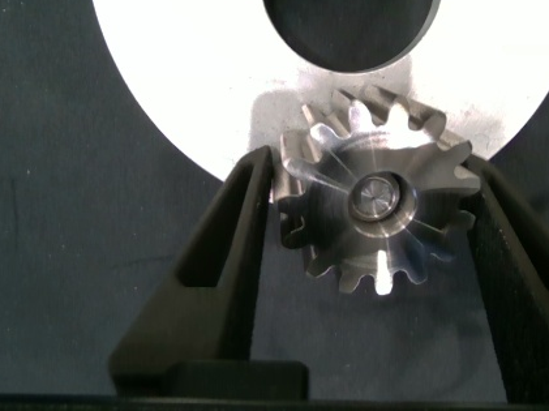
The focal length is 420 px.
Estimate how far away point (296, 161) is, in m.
0.102
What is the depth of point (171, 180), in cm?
13.3
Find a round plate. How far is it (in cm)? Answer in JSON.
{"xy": [219, 80], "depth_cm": 11.8}
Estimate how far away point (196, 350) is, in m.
0.067
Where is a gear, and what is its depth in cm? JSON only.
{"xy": [373, 187], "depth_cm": 10.5}
